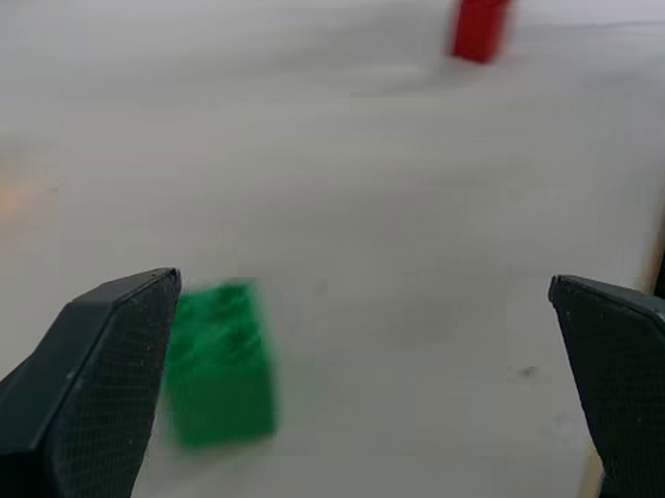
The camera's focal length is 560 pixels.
[request] is the spot at (128, 323) closer than 4 cm to the camera
(Y/N)
[reply] N
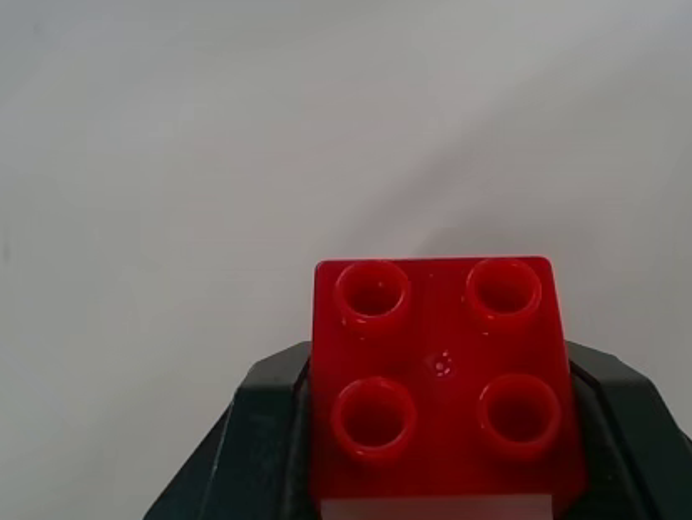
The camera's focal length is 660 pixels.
[request] is the spot at (525, 512) closer than 3 cm to the camera
(Y/N)
[reply] N
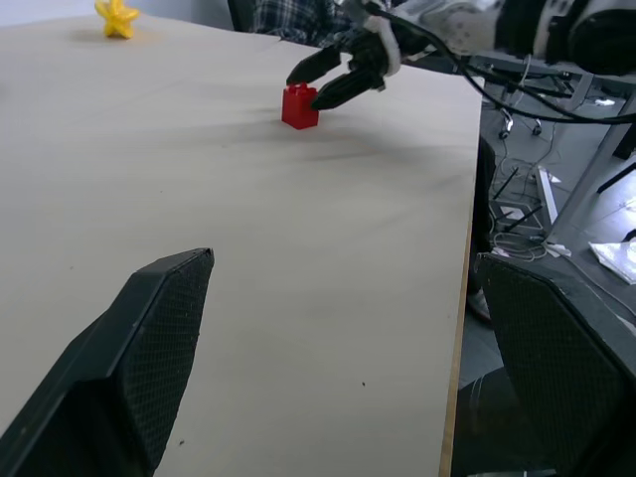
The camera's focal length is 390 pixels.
[request] is the spot at (521, 319) closer than 10 cm to the camera
(Y/N)
[reply] Y
